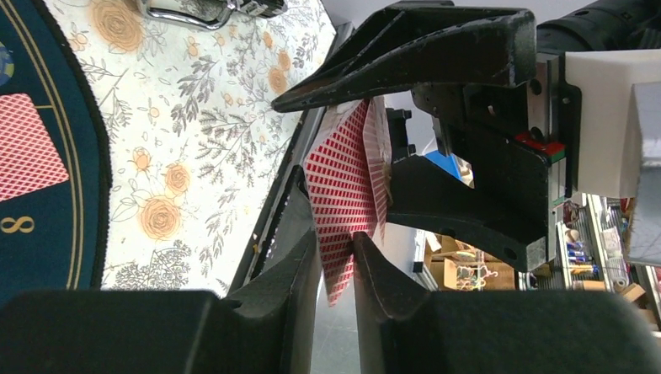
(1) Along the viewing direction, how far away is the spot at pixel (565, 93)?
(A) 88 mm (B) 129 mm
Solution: B
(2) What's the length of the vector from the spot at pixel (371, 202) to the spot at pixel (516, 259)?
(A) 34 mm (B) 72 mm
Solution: B
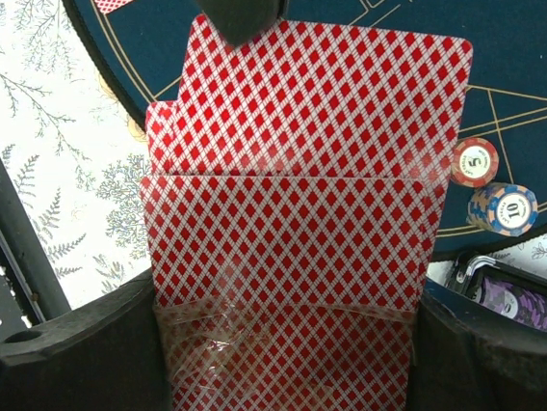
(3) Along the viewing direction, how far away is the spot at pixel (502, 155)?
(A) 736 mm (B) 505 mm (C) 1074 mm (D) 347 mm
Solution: D
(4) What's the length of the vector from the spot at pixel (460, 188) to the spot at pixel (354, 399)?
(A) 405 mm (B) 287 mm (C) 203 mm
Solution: B
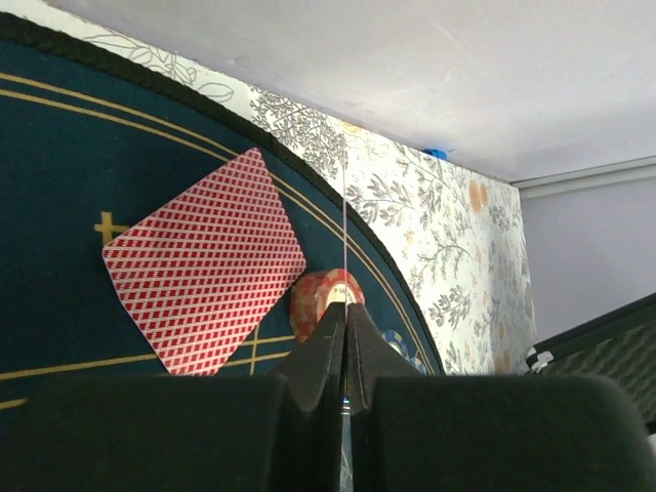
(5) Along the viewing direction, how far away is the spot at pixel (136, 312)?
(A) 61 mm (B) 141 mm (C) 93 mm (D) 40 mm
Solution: B
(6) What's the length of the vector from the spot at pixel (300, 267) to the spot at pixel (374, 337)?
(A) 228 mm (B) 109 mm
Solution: B
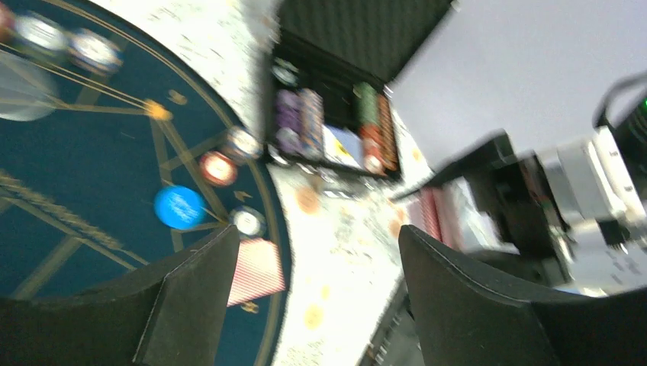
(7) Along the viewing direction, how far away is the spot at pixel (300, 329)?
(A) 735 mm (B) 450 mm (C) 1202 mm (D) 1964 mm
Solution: B
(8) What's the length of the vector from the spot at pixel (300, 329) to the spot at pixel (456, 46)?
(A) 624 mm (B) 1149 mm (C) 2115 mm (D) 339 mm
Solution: A
